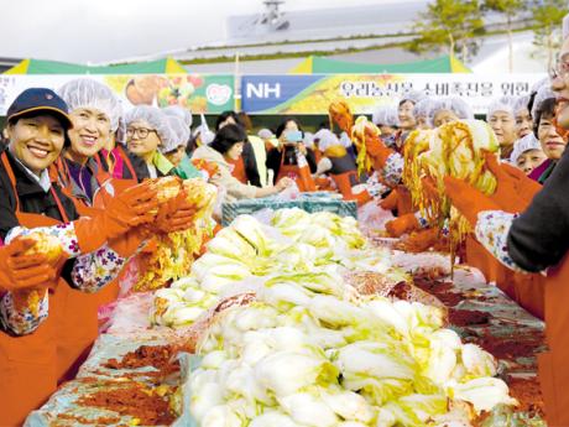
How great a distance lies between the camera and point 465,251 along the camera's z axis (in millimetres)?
4316

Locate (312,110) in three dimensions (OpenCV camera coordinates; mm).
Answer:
(802, -2966, 22155)

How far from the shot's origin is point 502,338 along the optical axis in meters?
3.04

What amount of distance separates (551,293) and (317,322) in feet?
2.31

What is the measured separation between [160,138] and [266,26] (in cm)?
5181

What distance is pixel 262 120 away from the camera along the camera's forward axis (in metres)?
23.5

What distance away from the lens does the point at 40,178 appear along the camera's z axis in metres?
3.15

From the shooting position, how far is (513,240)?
75.8 inches

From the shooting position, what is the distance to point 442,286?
4044 millimetres

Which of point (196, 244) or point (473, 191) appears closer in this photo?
point (473, 191)

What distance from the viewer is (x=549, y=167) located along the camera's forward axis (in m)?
3.48

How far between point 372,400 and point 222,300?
3.46 ft

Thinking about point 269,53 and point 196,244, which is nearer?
point 196,244

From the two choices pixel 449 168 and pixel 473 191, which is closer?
pixel 473 191

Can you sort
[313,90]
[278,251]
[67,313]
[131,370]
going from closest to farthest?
[131,370] → [67,313] → [278,251] → [313,90]

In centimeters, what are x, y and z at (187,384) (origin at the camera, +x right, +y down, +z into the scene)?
(-29, 52, 232)

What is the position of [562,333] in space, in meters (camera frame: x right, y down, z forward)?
(0.69, 0.30, 1.91)

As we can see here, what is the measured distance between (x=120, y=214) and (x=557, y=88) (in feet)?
4.25

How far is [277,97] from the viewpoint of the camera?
869 inches

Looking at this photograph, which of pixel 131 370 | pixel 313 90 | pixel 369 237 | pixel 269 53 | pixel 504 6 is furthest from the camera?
pixel 269 53

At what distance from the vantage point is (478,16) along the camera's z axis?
37.3 m

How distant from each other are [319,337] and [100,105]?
242 cm

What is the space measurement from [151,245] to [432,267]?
1.98m
